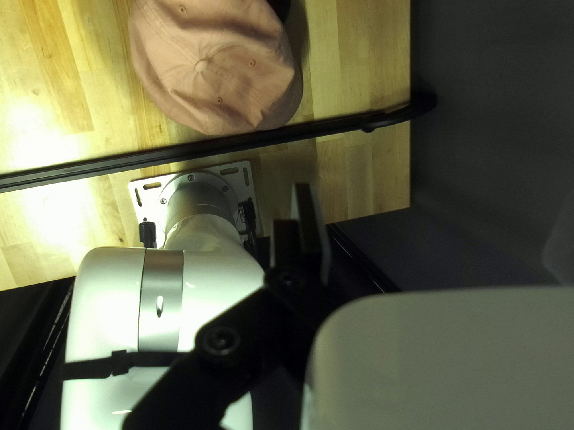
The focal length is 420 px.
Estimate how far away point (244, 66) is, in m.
0.489
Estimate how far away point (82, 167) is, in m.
0.613
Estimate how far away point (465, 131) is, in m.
0.574
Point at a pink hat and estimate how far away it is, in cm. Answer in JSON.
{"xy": [213, 61], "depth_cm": 45.9}
